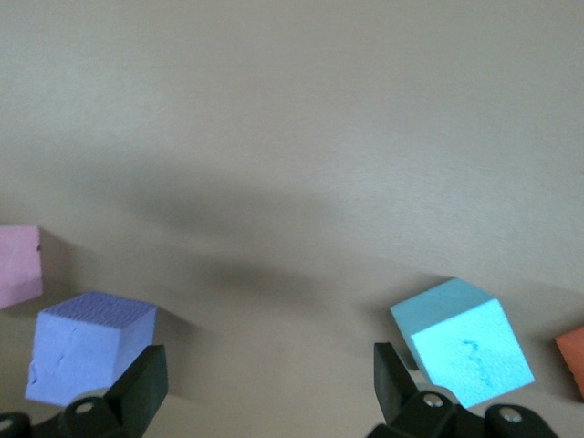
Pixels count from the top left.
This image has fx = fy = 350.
- If the image is turned a quarter turn clockwise, does the purple block @ x=21, y=276 end up higher or lower than the cube @ x=454, y=328?
= higher
- Taking x to grow rightward, would the offset dx = x_centre - x_object for the purple block @ x=21, y=276 be positive or negative?
= positive
